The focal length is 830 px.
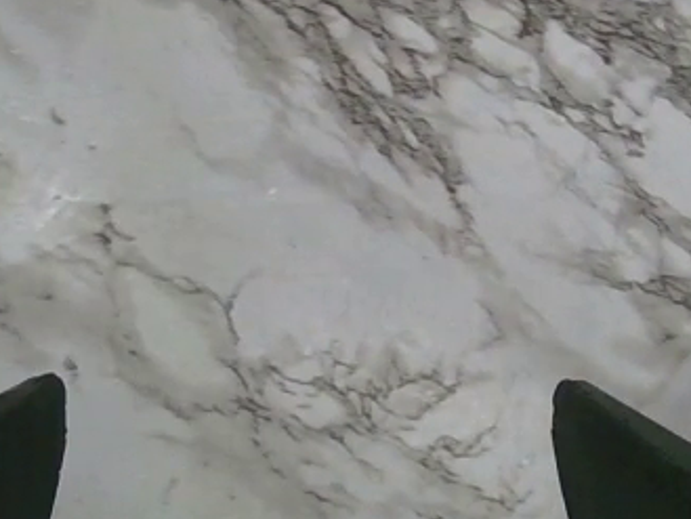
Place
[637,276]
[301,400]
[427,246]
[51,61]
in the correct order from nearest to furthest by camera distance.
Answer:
[51,61], [301,400], [427,246], [637,276]

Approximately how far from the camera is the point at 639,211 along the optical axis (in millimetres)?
355

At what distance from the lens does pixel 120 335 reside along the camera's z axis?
0.910 feet

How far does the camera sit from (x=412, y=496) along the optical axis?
312 mm

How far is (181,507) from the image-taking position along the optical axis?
0.282m

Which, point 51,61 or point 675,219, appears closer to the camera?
point 51,61

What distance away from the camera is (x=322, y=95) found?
0.306m

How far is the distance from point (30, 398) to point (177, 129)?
168 millimetres

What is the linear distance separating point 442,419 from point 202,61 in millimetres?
160

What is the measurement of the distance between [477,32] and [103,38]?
144 millimetres

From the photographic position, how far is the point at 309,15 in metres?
0.306

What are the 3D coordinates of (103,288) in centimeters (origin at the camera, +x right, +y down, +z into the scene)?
(-8.1, 1.0, 27.6)

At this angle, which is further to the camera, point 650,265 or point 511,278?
point 650,265

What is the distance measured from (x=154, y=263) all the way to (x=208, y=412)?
5.5 centimetres

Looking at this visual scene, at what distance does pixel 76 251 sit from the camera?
27.4cm

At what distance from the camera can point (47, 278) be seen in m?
0.270

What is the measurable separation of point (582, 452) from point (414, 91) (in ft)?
0.697

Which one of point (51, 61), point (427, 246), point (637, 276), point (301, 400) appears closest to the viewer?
point (51, 61)

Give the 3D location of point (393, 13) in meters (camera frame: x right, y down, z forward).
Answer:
(0.018, -0.094, 0.318)

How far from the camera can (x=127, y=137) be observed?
0.922ft

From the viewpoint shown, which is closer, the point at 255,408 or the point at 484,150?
the point at 255,408

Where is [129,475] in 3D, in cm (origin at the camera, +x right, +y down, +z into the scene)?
(-7.3, 7.3, 27.6)

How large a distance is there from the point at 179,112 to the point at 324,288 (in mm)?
81
